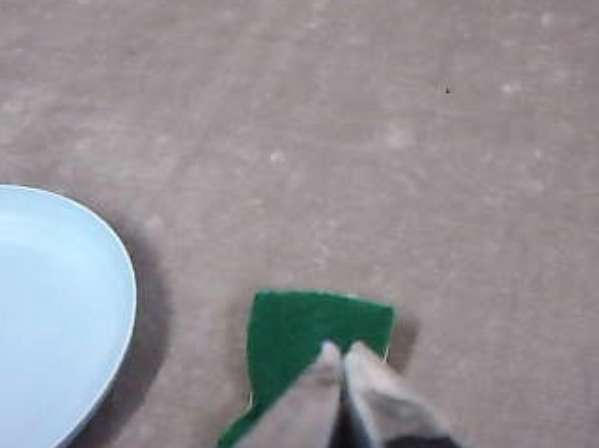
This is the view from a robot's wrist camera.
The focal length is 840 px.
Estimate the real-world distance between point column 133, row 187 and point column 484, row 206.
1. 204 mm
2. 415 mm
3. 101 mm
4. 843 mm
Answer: 1
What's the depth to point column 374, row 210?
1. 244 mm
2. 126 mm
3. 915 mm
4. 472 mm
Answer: 4
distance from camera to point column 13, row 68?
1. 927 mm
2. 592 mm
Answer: 2
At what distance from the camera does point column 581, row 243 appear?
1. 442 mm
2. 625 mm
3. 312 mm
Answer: 1
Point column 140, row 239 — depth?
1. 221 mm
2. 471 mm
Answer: 2
